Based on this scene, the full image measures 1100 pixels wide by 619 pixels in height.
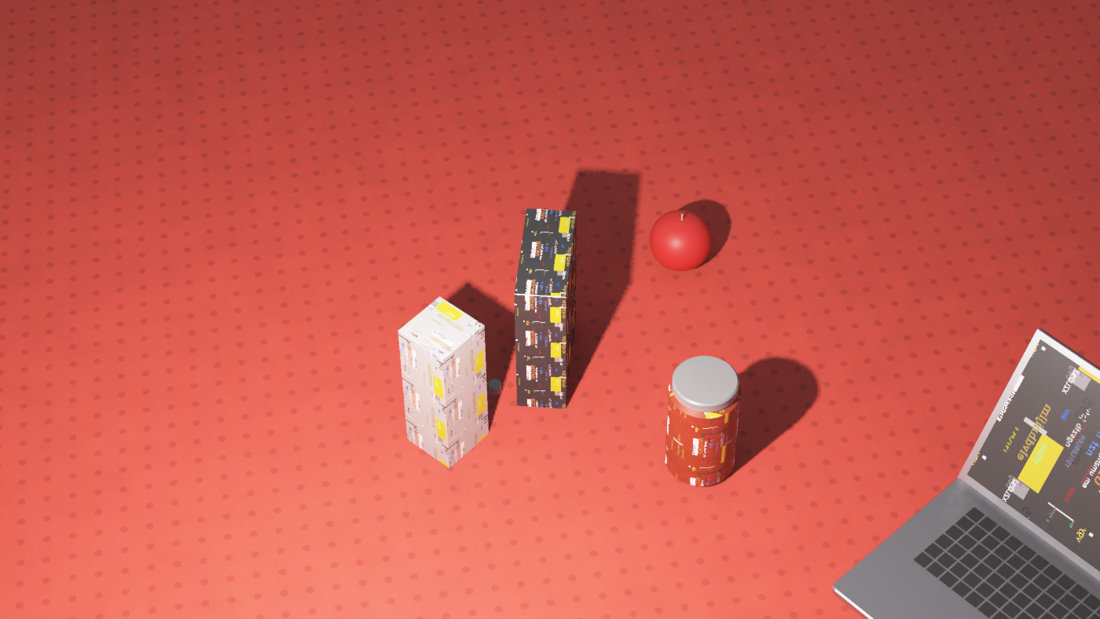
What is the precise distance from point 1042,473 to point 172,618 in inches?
40.21

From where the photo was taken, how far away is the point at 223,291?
2732 millimetres

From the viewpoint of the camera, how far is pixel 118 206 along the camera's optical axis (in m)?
2.84

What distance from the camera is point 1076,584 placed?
2.40 metres

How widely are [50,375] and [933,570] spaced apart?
1.12m

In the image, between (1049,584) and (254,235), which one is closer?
(1049,584)

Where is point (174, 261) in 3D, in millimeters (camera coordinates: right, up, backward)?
(-499, 64, -2770)

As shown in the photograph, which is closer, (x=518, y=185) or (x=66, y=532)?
(x=66, y=532)

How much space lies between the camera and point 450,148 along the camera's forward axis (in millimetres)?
2916

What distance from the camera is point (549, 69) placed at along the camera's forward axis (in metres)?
3.03

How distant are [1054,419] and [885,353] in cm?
29.5

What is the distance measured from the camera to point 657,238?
2714 millimetres

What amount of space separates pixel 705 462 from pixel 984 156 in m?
0.72

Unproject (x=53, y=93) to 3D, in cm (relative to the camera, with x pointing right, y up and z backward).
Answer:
(-71.4, 31.0, -299.6)

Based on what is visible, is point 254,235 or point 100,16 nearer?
point 254,235

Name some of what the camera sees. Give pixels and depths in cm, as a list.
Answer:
- box (444, 381): 241.1 cm

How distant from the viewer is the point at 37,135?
293.7 centimetres

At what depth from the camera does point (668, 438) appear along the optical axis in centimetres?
248.5
